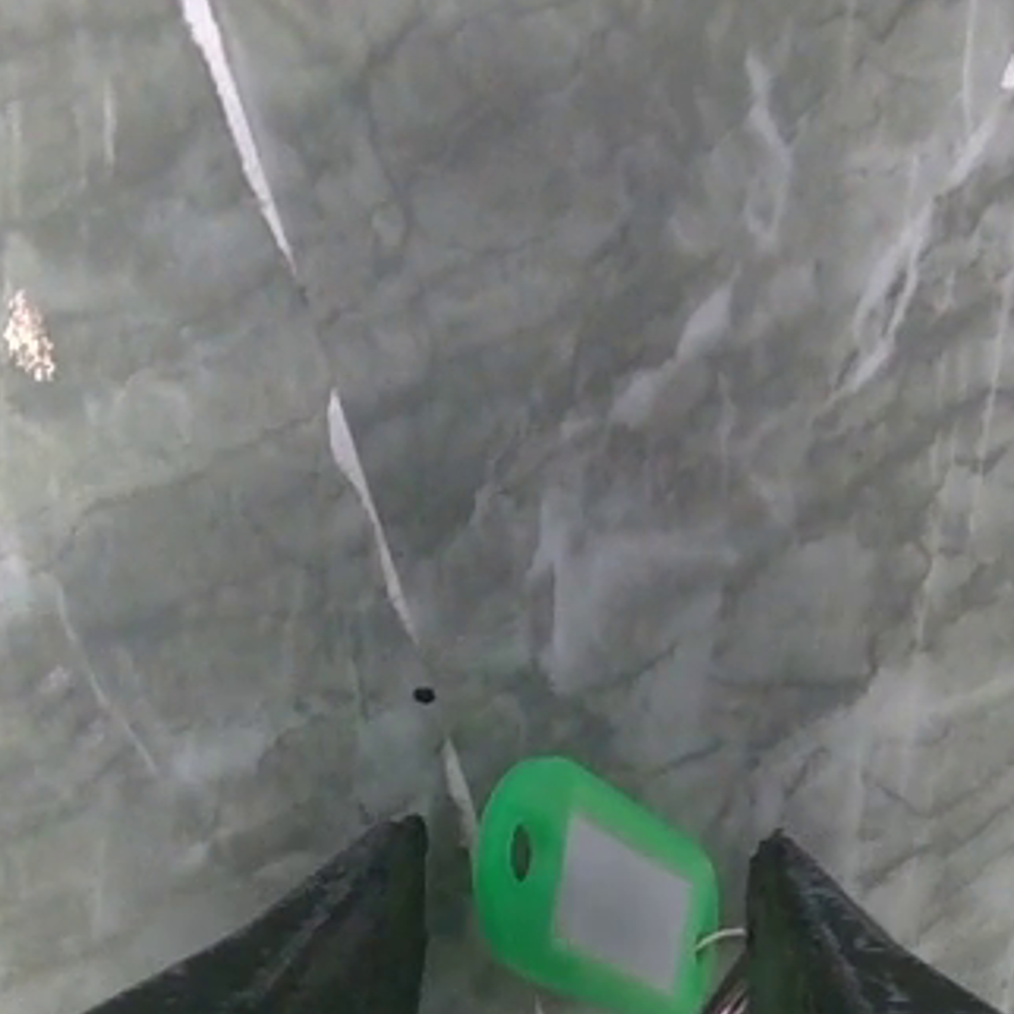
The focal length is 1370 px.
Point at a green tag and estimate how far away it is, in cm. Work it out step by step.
Position in the image: (590, 877)
Edge pixels: (554, 986), (642, 811)
Size in pixels = √((642 - 554)² + (986 - 811)²) = 196 px
Real size ≈ 2.1 cm
Distance = focal length × real size / size in pixels = 1370 × 2.1 / 196 = 14.7 cm
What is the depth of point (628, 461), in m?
0.15
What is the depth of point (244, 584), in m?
0.14
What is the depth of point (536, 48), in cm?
13.7
